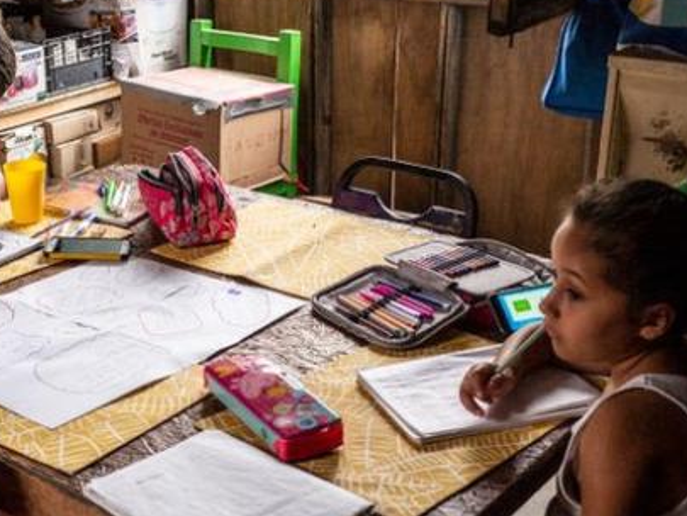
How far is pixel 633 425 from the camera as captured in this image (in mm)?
1195

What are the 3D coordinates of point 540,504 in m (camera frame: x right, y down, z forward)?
(0.48, 0.60, 2.68)

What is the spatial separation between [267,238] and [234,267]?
165 millimetres

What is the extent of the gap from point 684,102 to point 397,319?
126 cm

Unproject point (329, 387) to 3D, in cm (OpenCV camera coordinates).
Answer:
(-2, 18, 152)

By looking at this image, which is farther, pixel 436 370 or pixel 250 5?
pixel 250 5

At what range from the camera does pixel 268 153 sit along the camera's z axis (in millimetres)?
3827

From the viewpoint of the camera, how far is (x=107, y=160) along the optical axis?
385 centimetres

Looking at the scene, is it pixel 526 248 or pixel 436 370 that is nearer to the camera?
pixel 436 370

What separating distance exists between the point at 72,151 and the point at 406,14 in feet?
4.12

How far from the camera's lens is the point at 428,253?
6.31 ft

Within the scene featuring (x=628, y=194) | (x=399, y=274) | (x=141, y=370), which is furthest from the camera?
(x=399, y=274)

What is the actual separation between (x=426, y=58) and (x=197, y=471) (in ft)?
9.04

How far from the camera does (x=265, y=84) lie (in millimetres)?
3803

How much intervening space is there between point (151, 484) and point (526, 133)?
8.80 ft

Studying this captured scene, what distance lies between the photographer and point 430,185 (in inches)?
155

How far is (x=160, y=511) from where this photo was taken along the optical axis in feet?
3.91

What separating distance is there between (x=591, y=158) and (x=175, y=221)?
191 cm

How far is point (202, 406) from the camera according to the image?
1.44m

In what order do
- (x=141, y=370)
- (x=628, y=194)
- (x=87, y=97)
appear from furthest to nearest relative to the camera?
(x=87, y=97)
(x=141, y=370)
(x=628, y=194)

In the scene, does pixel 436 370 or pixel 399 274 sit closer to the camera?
pixel 436 370

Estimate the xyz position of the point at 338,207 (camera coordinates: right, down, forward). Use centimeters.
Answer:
(-1, -11, 240)

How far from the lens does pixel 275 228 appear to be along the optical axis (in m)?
2.14
